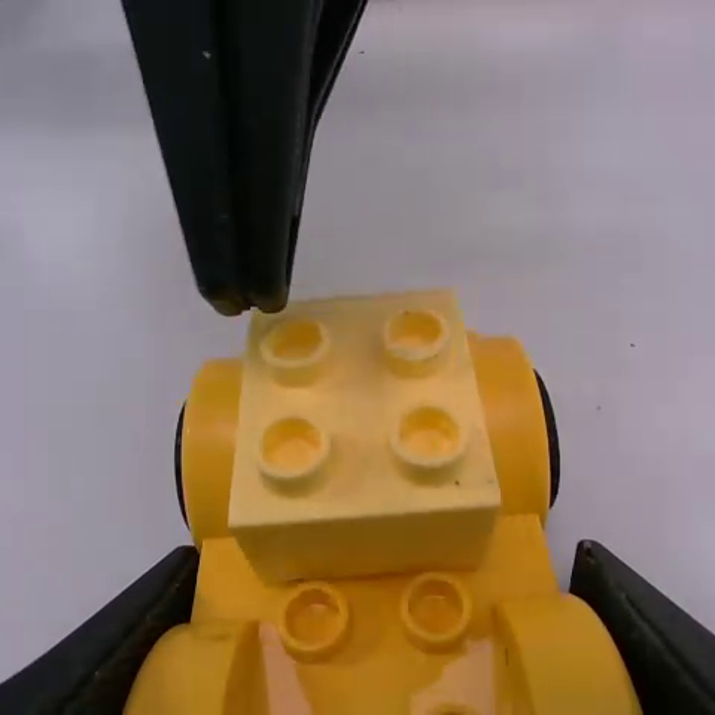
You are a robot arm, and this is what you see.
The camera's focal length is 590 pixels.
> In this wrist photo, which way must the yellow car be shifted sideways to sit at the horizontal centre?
Left
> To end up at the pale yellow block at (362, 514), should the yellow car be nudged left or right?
Left
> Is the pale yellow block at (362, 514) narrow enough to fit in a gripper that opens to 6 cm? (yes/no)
Yes
